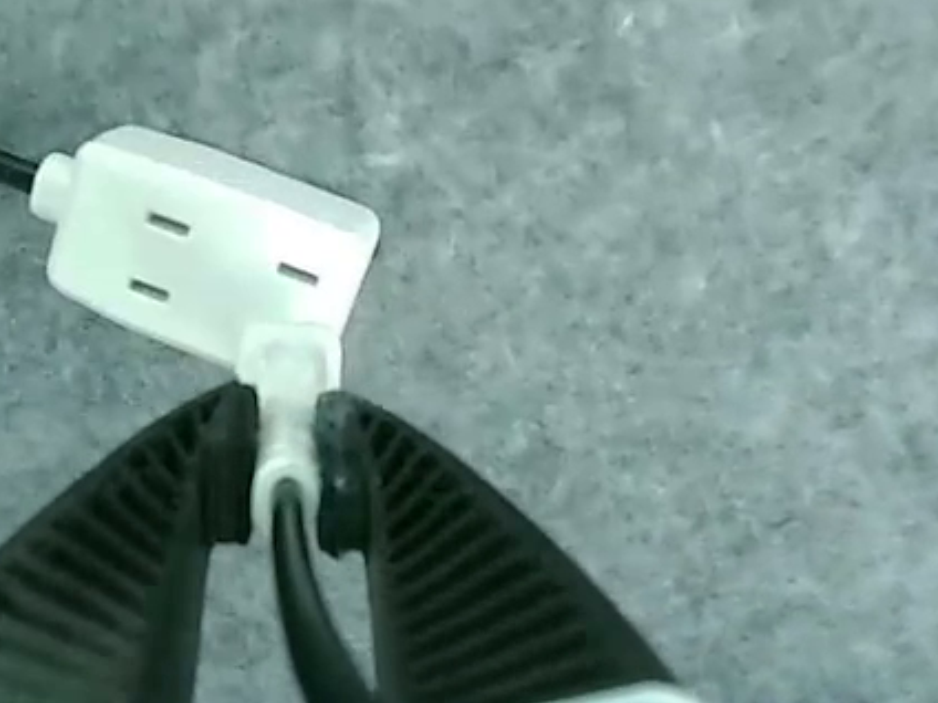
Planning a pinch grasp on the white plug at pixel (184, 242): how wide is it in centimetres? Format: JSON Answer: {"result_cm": 3.2}
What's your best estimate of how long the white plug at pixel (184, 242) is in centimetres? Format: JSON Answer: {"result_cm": 5.7}
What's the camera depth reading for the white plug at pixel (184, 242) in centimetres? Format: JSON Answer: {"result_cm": 15.5}
